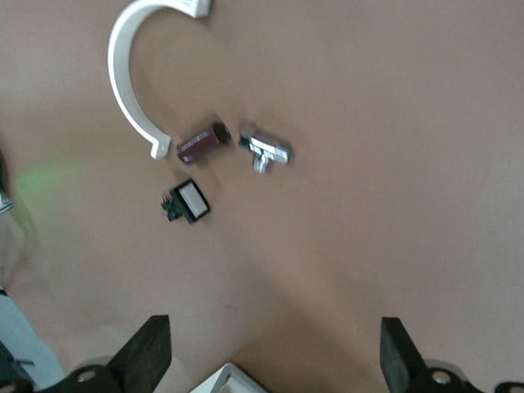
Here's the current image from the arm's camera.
<question>If the camera panned left, would the white curved clip's distance from the centre of the view grow?</question>
<answer>no</answer>
<question>Is the list [the maroon cylinder at (203, 143), the white curved clip] already sorted by image x from smallest to largest, with x growing rightward?</question>
<answer>no</answer>
<question>Picture a shutter sliding up over the image from the bottom. Which gets covered first: the maroon cylinder at (203, 143) or the white curved clip?</question>
<answer>the maroon cylinder</answer>
